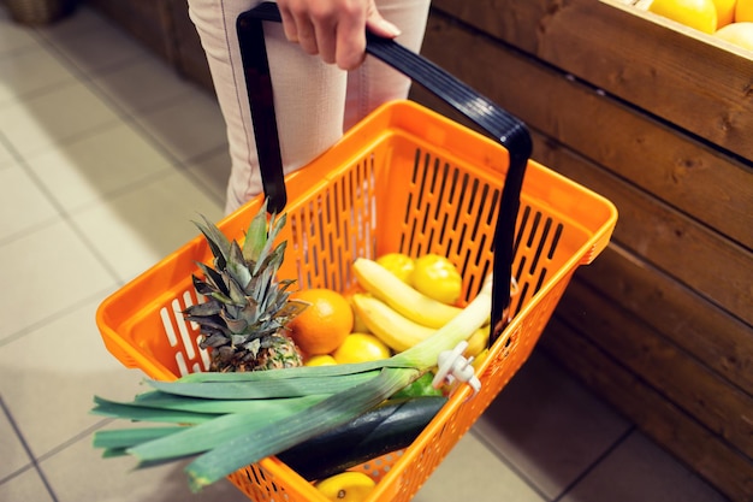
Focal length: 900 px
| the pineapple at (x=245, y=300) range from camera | 877 millimeters. |
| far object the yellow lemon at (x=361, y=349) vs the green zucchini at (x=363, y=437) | The yellow lemon. |
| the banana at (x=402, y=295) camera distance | 1074 millimeters. |
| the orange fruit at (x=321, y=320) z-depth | 1014 millimeters. |
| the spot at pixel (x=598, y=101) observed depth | 1059 millimeters. |
